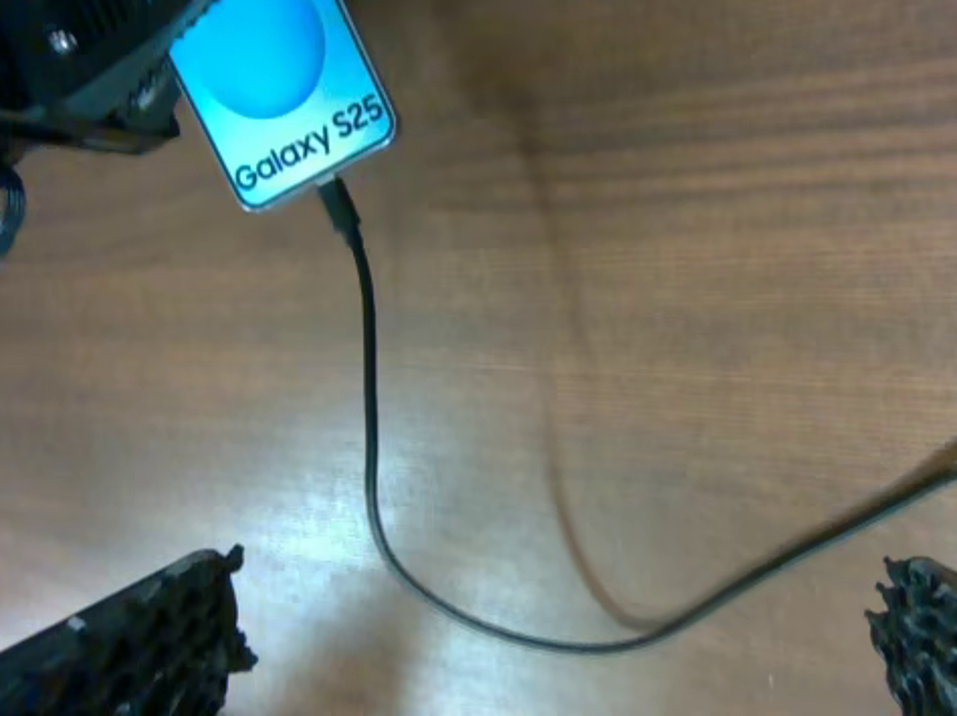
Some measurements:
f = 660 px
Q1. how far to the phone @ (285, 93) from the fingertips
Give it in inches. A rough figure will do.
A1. 8 inches

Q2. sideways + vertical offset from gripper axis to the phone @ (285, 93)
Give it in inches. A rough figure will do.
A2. 4 inches left, 2 inches up

